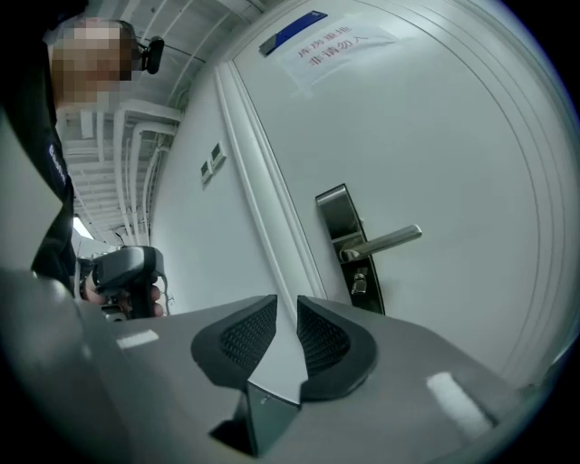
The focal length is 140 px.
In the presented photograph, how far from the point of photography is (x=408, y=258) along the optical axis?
0.708 feet

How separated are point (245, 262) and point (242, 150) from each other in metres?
0.370

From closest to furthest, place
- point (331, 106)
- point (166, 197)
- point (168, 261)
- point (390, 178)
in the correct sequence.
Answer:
point (390, 178) → point (331, 106) → point (166, 197) → point (168, 261)

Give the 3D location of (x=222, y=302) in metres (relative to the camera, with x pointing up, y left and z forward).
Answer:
(-0.371, 0.346, 0.620)

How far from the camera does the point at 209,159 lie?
51.1cm

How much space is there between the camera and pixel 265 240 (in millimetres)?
362

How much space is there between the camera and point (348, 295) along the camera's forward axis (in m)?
0.291

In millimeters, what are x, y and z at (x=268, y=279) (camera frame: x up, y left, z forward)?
(-156, 66, 419)

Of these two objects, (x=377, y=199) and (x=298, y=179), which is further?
(x=298, y=179)

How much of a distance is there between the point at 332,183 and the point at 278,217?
0.509ft

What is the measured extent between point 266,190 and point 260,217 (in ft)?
0.246

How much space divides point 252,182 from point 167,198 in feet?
3.820

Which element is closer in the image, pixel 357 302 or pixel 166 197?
pixel 357 302

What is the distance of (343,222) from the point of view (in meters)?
0.268

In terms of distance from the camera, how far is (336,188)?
271 mm

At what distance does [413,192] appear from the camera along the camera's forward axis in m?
0.196

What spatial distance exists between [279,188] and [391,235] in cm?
27.3

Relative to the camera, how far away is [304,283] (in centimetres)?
33.9

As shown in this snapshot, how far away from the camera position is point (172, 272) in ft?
3.924

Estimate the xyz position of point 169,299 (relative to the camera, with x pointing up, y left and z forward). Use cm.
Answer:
(-100.1, 174.3, 147.7)

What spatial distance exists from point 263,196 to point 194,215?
52.9 centimetres

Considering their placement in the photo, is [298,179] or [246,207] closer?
[298,179]

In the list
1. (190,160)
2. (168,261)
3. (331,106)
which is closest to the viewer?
(331,106)
